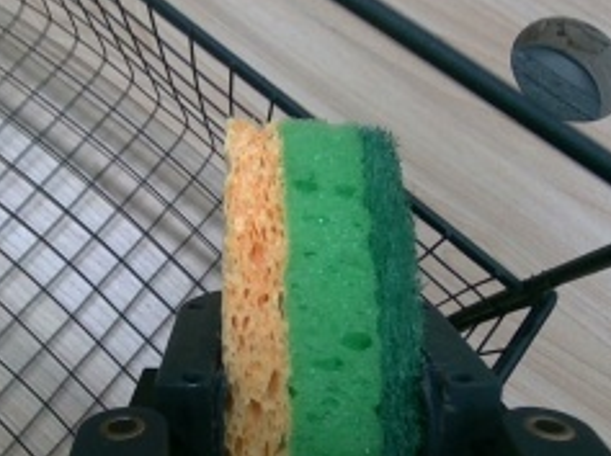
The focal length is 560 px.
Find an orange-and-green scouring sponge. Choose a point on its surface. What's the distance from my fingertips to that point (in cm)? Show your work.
Where the fingertips would meet: pixel (301, 333), depth ≈ 11.2 cm
Orange-and-green scouring sponge: pixel (320, 264), depth ≈ 7.8 cm
Ahead = object depth − fingertip depth = 7.8 − 11.2 = -3.4 cm
Right of the fingertips ≈ 0.0 cm
Down from the fingertips ≈ -1.2 cm
Straight-line distance = √(ahead² + right² + down²) = √((-3.4)² + 0.0² + (-1.2)²) = 3.6 cm
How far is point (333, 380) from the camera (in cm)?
7.4
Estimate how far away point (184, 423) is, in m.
0.07
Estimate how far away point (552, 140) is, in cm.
7.7
